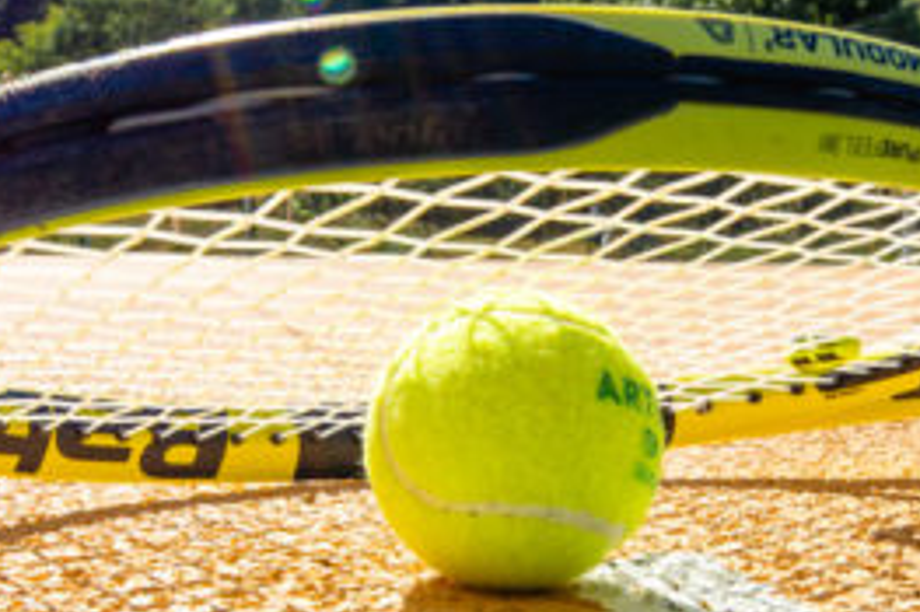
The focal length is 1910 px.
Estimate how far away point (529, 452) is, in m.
0.46
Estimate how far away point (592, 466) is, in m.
0.47
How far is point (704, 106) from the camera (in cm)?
36.9
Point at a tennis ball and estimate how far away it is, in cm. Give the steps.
Location: (512, 445)
Edges: (376, 382), (648, 501)
Span in the image = sqrt((648 - 376)**2 + (501 - 382)**2) = 297 px
Real span ~ 7.3 cm
Depth = focal length * real span / span in the image = 1910 * 7.3 / 297 = 46.9 cm
